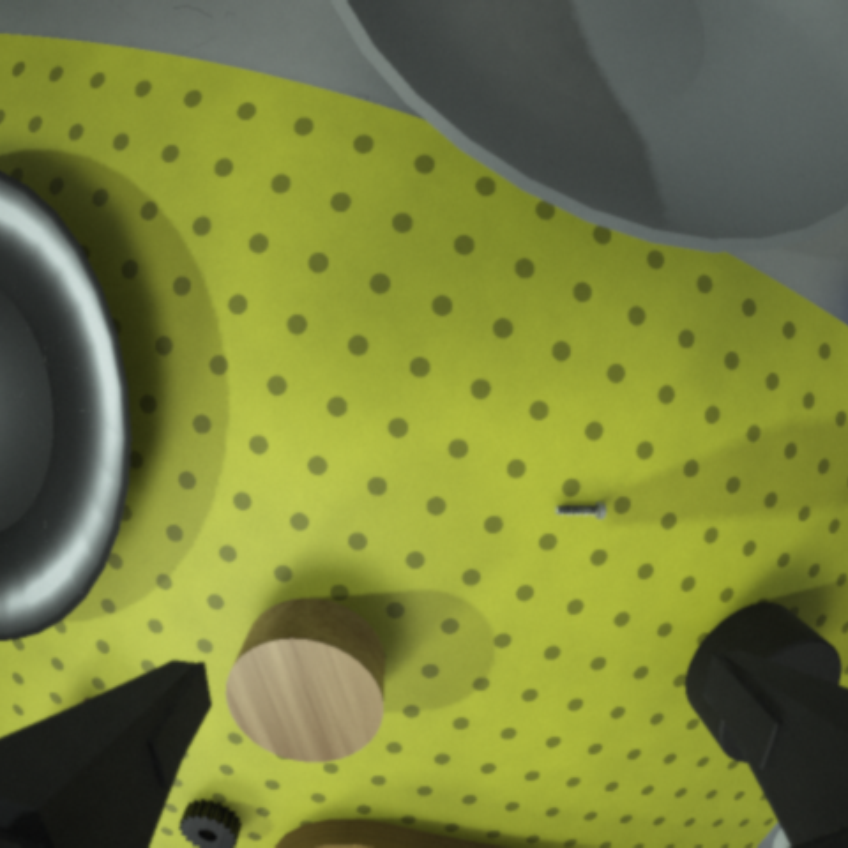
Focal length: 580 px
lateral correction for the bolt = Right
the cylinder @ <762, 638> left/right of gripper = Right
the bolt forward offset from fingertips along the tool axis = 2.9 inches
